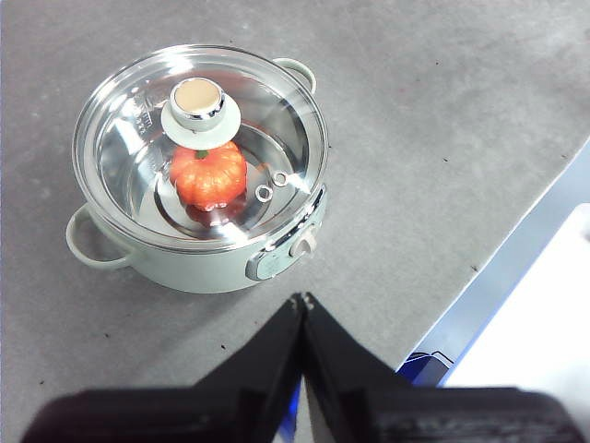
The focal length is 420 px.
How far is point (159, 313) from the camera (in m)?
0.471
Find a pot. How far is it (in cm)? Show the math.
Position in the image: (226, 245)
Edge pixels: (72, 159), (322, 178)
Size in pixels = √((322 - 72)² + (178 - 159)²) = 251 px
Real size ≈ 23.2 cm
Depth = focal length · real size / size in pixels = 420 · 23.2 / 251 = 38.8 cm
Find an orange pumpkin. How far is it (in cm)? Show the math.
Position in the image: (207, 179)
Edge pixels: (171, 180), (245, 173)
Size in pixels = √((245 - 171)² + (180 - 173)²) = 74 px
Real size ≈ 7.6 cm
Depth = focal length · real size / size in pixels = 420 · 7.6 / 74 = 43.1 cm
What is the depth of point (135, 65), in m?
0.435
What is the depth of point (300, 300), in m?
0.129
